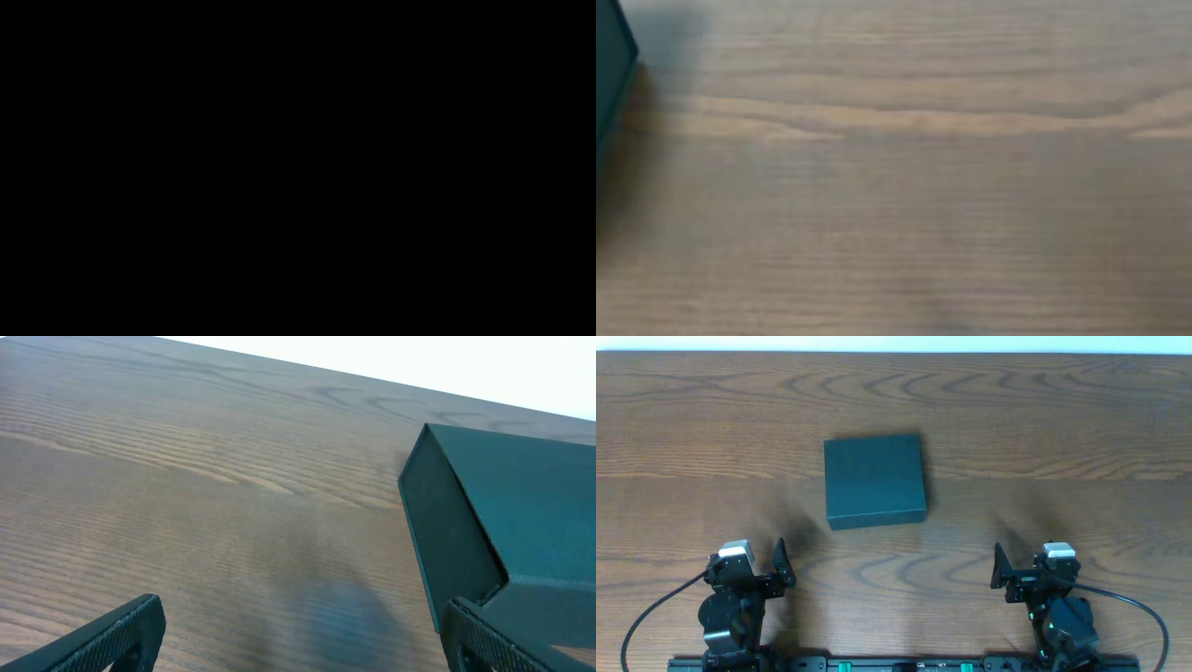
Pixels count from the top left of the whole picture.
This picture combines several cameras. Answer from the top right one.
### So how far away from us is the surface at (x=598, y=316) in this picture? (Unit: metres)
Approx. 0.27 metres

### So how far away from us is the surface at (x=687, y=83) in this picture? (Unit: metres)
Approx. 0.38 metres

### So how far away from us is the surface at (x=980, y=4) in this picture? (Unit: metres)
Approx. 0.41 metres

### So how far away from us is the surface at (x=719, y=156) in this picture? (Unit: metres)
Approx. 0.33 metres

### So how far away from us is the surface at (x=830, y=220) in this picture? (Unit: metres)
Approx. 0.30 metres

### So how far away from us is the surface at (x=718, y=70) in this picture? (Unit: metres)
Approx. 0.38 metres

